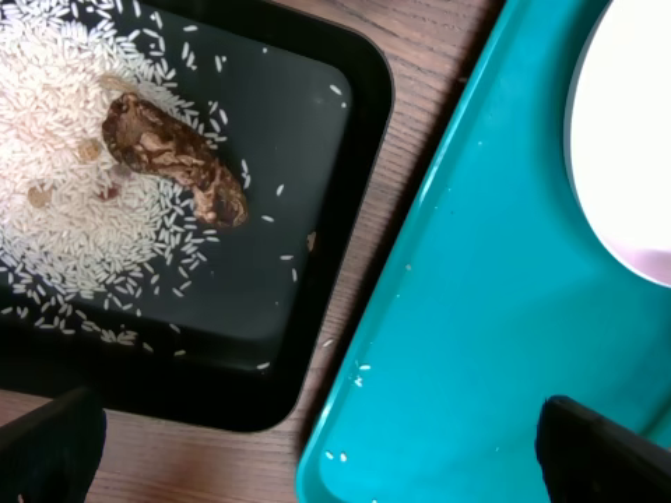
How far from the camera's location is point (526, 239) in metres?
0.247

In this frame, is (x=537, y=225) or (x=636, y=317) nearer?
(x=537, y=225)

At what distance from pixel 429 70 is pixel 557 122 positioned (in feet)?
0.232

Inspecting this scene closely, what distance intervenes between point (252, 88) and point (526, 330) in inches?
7.82

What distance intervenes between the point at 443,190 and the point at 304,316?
0.096 m

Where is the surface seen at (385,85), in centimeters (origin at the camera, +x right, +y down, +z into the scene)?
(2.0, -6.6, 18.2)

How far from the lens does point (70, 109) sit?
19.7 centimetres

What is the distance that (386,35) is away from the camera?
0.210m

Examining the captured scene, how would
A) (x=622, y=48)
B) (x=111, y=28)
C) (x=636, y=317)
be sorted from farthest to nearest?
(x=636, y=317), (x=622, y=48), (x=111, y=28)

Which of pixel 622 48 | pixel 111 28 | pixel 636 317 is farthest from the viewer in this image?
pixel 636 317

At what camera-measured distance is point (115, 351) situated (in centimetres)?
23.6

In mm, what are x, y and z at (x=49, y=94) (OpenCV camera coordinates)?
(-126, -69, 195)

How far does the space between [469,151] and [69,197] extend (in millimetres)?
194

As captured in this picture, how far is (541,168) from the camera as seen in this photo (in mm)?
236

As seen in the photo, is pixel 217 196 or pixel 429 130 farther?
pixel 429 130

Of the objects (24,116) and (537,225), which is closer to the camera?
(24,116)

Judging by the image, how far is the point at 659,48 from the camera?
0.727 feet

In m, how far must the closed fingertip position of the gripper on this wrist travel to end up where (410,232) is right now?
0.147

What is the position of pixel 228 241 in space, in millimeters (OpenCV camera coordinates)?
(-54, -5, 227)

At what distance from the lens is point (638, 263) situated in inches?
9.79

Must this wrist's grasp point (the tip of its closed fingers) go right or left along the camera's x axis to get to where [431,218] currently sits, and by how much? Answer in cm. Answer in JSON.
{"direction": "right", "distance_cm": 5.3}

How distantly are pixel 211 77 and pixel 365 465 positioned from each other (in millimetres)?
236

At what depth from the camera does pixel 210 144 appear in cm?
21.2

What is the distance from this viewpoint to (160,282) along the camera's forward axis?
0.751 ft

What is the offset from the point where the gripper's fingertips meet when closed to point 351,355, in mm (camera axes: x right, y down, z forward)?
(12, 22, 151)

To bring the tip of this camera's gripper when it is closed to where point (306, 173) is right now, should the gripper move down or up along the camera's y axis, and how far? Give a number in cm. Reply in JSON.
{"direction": "up", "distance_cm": 7.2}

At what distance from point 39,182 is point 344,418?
0.664 ft
